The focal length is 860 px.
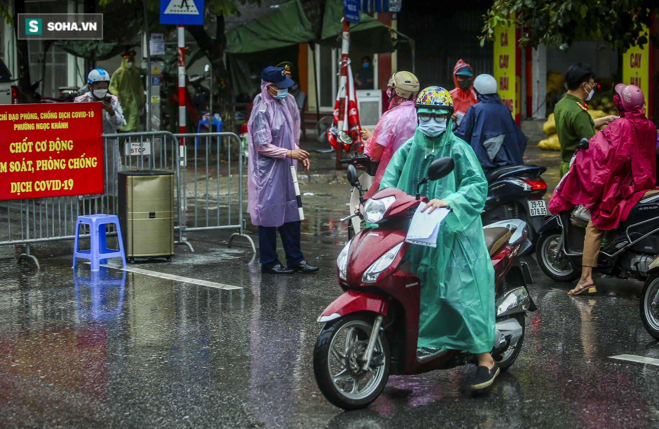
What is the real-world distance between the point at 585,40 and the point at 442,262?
17369 millimetres

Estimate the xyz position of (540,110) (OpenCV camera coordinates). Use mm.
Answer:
(4964, -2441, 20203)

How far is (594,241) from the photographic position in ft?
22.3

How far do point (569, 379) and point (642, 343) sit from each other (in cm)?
101

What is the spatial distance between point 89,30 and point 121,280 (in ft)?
53.0

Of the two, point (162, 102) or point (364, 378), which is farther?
point (162, 102)

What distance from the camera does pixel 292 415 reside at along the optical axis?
429 centimetres

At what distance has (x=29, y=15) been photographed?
62.4 feet

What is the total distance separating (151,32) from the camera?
18.3 metres

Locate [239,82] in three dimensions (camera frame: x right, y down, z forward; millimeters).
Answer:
(-2063, -3025, 19766)

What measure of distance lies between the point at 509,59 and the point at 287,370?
52.7 feet

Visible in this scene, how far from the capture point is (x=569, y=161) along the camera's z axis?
764cm

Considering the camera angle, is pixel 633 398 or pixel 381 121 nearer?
pixel 633 398

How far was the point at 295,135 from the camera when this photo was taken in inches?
311

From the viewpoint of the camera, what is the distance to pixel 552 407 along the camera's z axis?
4.42 m

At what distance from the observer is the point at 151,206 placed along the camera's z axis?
8.20m

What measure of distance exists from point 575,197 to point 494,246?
8.11ft

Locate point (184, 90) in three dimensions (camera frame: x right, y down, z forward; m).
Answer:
(-2.48, -2.12, 14.75)

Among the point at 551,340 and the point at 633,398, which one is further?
the point at 551,340

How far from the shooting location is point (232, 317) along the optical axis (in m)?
6.27

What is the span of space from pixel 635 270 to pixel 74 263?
4992 millimetres

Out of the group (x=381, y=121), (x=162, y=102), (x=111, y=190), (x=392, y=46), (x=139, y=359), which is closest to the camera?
(x=139, y=359)

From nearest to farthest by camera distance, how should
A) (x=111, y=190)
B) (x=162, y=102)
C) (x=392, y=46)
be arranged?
1. (x=111, y=190)
2. (x=392, y=46)
3. (x=162, y=102)
